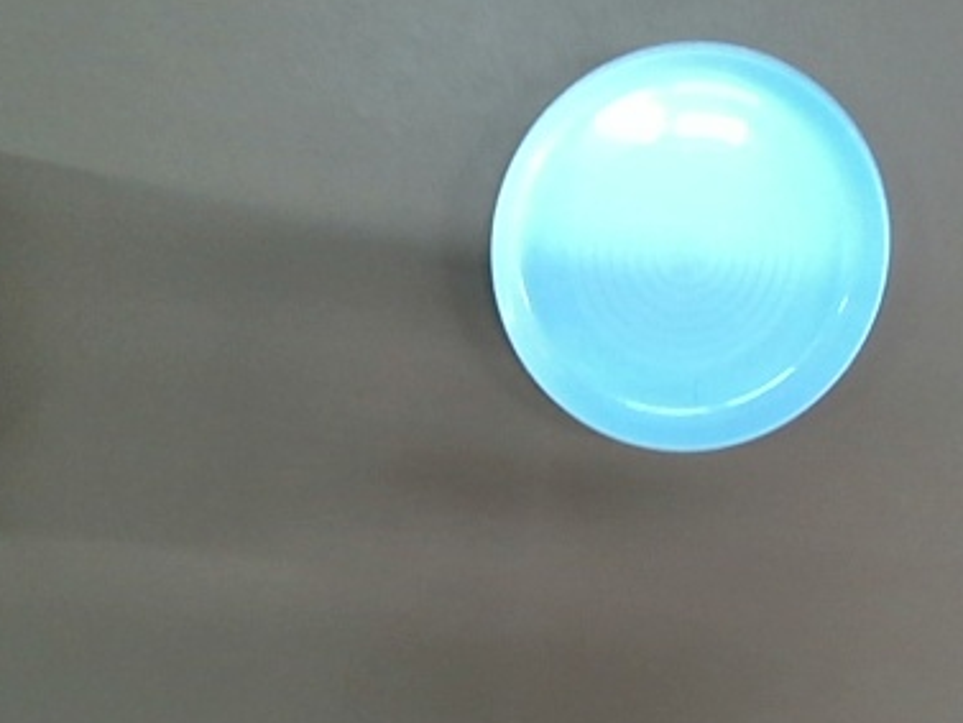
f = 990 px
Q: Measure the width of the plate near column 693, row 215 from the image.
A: 19cm
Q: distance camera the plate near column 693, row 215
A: 47cm
